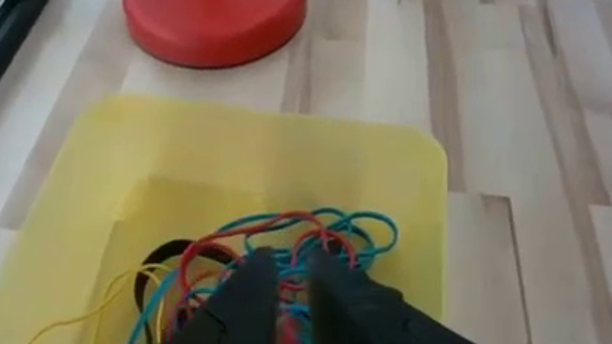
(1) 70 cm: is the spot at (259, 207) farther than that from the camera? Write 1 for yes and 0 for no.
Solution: 0
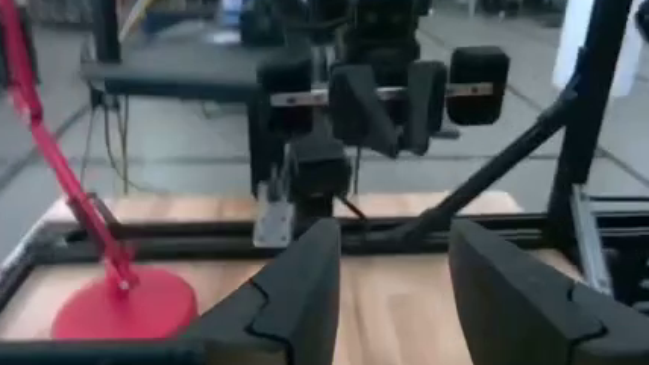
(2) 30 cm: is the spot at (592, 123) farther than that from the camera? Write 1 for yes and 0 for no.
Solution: 1
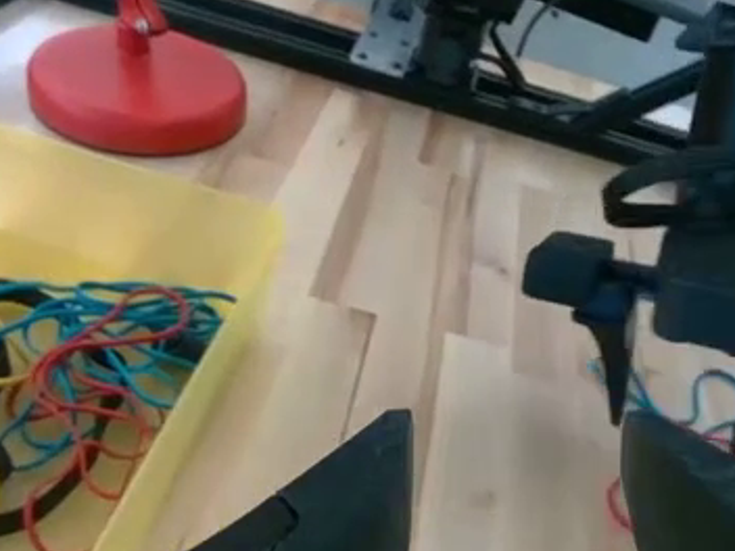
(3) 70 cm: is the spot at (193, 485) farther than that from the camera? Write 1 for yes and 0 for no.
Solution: 0
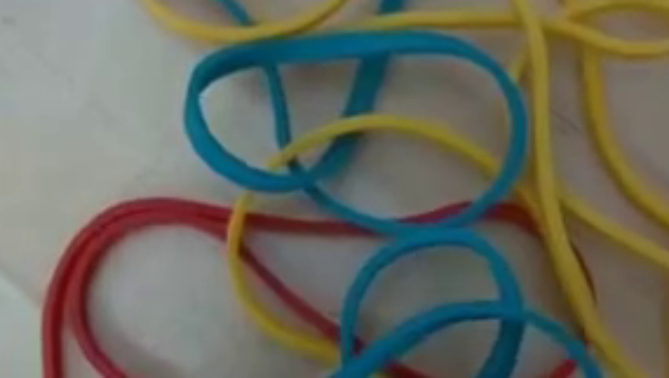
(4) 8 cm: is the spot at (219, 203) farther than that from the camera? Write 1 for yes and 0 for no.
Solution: 1
